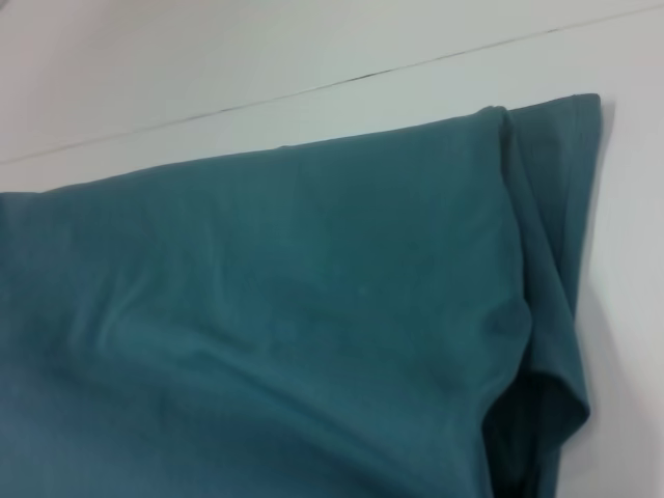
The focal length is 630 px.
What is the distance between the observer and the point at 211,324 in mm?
326

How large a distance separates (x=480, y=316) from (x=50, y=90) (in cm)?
57.5

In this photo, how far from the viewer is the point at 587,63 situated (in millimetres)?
328

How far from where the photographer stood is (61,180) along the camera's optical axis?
20.49 inches

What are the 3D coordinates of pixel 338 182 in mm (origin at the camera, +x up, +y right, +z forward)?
(38, 0, 346)

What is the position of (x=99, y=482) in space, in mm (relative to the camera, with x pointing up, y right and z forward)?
(-103, -106, 282)

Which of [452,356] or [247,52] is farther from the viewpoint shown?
[247,52]

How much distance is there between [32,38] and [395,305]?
72.5 centimetres

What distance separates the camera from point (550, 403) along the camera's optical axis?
0.744 feet

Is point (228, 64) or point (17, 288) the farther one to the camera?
point (228, 64)

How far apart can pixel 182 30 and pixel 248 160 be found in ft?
0.89

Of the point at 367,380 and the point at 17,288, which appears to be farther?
the point at 17,288

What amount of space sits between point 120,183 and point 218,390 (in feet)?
0.76

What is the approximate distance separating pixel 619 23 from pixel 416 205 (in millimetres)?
149

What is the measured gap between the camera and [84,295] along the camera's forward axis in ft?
1.28

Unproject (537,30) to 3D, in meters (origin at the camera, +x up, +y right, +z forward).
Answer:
(0.126, 0.114, 0.362)

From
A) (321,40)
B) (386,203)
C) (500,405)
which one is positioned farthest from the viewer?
(321,40)

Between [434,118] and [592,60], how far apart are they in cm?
8.6

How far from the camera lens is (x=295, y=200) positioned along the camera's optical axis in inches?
13.94

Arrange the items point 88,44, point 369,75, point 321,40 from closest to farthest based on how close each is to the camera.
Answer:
point 369,75 → point 321,40 → point 88,44

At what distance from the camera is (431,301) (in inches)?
10.75

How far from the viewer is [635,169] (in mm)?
275

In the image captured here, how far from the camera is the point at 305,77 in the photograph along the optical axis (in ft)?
1.47
